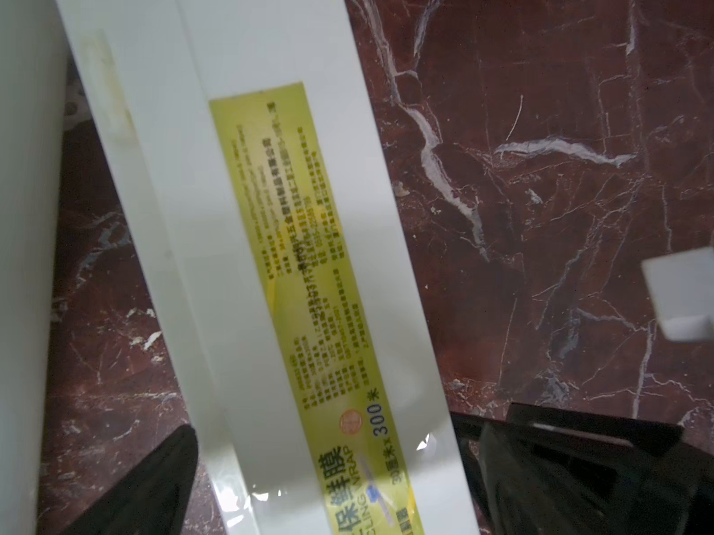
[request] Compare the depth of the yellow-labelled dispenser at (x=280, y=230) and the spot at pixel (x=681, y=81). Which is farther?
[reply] The spot at pixel (x=681, y=81).
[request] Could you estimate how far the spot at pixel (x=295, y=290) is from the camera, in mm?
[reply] 93 millimeters.
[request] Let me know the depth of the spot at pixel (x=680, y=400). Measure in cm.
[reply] 27.9 centimeters.
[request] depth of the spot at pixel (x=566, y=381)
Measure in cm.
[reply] 24.4 centimeters.
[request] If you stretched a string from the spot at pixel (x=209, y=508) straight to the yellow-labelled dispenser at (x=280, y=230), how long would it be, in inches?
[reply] 7.0 inches.
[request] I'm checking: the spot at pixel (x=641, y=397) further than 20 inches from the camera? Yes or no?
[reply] No.
